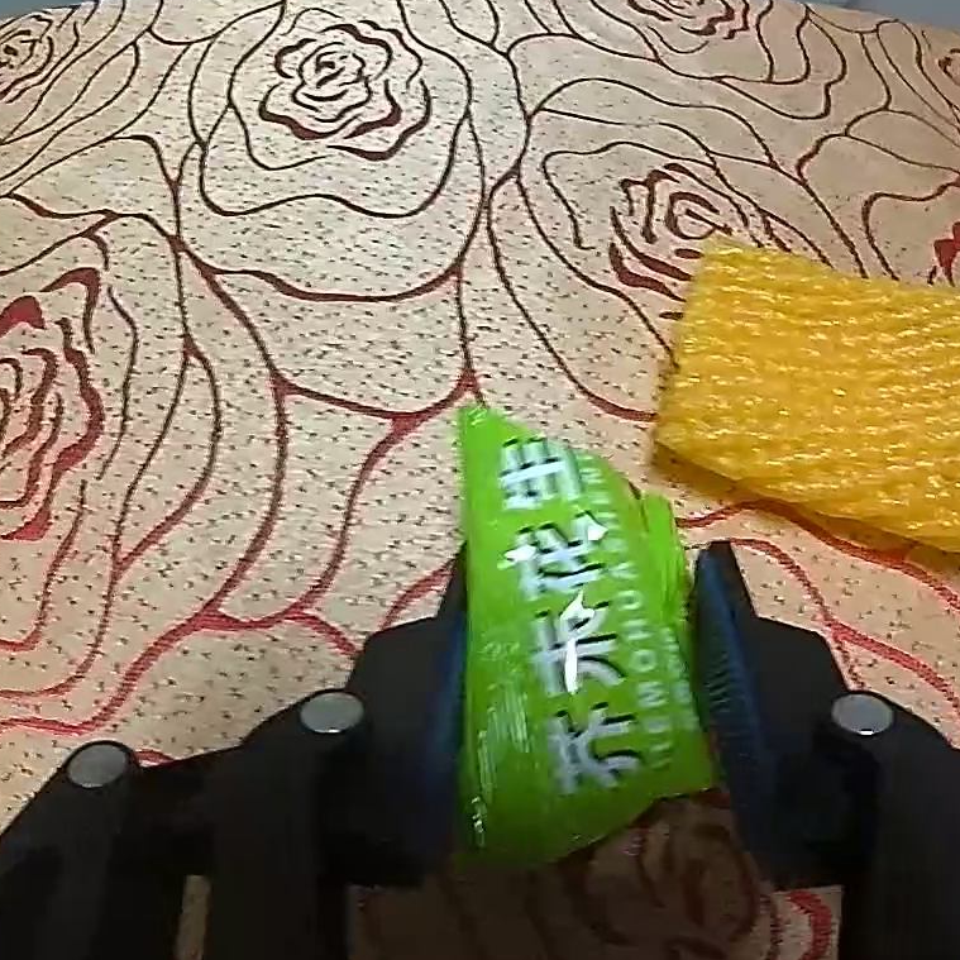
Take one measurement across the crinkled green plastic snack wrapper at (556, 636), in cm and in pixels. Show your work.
Real size ≈ 2.8 cm
Edges: (468, 637), (686, 635)
Size in pixels = √((686 − 468)² + (637 − 635)²) = 218 px
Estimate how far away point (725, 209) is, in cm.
20.1
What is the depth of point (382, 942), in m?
0.09
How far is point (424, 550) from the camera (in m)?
0.13
